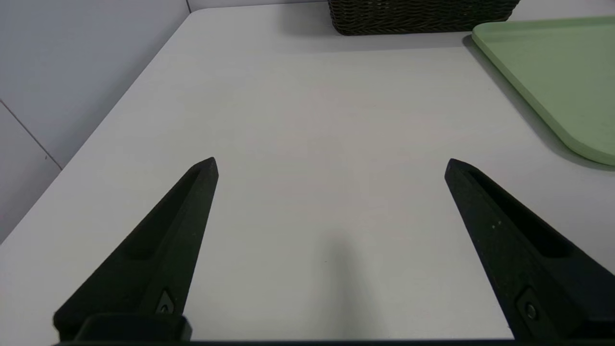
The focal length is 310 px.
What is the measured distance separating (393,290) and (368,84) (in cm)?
23.2

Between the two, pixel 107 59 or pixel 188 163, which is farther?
pixel 107 59

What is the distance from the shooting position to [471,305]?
0.171 m

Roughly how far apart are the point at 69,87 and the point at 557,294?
0.391 metres

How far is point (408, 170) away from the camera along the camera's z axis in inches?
9.70

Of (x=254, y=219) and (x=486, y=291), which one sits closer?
(x=486, y=291)

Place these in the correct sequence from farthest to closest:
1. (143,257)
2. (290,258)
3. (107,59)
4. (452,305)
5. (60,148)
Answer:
(107,59) > (60,148) > (290,258) > (452,305) > (143,257)

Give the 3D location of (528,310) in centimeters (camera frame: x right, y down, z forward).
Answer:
(5.5, 3.4, 7.6)

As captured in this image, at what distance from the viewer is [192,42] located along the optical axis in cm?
45.9

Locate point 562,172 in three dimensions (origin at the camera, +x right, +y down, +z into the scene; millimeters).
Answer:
(195, -2, 233)

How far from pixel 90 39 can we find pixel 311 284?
350mm

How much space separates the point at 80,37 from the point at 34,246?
0.727ft

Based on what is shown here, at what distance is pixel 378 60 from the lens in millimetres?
378

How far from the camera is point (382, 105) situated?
311 mm

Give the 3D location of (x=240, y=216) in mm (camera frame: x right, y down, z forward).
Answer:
(-48, 30, 225)

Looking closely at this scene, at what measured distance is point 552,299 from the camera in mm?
68

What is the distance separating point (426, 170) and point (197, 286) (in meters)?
0.185

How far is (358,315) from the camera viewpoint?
6.76 inches

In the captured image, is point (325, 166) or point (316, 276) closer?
point (316, 276)

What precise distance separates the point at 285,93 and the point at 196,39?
0.726ft

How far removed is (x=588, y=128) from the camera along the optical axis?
26.3cm

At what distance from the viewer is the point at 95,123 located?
33.7cm

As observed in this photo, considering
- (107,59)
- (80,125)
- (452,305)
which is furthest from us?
(107,59)
